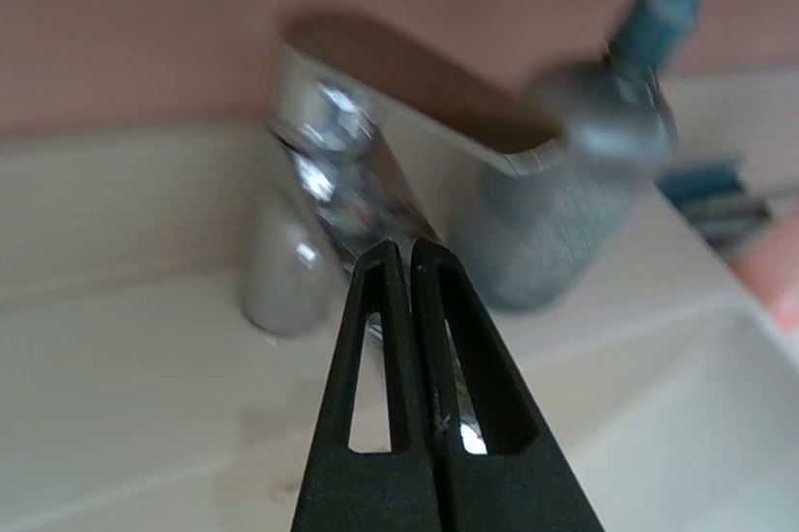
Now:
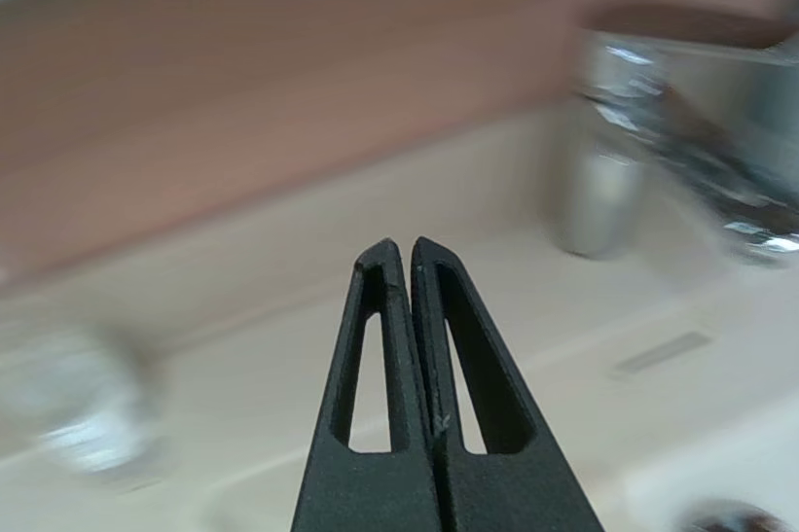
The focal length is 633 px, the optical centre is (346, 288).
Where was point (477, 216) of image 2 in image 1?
[152, 247]
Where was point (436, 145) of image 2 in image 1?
[90, 146]
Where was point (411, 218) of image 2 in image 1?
[48, 239]
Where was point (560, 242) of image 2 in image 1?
[250, 303]
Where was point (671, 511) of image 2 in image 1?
out of view
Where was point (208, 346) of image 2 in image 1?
out of view
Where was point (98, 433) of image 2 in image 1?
out of view
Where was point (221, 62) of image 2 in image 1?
out of view
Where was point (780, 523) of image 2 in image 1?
out of view
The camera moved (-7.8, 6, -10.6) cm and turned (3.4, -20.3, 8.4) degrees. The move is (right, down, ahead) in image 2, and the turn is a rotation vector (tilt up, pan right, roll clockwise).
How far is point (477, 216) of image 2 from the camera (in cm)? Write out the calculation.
Same point in image 1: (152, 247)
Lens distortion: small
With the camera's turn undone = (152, 247) rotated by (-3.4, 20.3, -8.4) degrees = (380, 297)
Parallax in x = 380 - 477 = -97 px
Pixels from centre = 380 - 346 = 34 px
Depth = (focal length × move right - pixels from centre × move ahead) / parallax = (633 × (-7.8) - 34 × (-10.6)) / (-97) = (-4937.4 - (-360.4)) / (-97) = -4577 / (-97) = 47.2 cm
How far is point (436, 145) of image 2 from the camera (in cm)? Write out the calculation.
Same point in image 1: (90, 146)
Lens distortion: small
With the camera's turn undone = (90, 146) rotated by (-3.4, 20.3, -8.4) degrees = (314, 214)
Parallax in x = 314 - 436 = -122 px
Pixels from centre = 314 - 346 = -32 px
Depth = (focal length × move right - pixels from centre × move ahead) / parallax = (633 × (-7.8) - (-32) × (-10.6)) / (-122) = (-4937.4 - 339.2) / (-122) = -5276.6 / (-122) = 43.3 cm
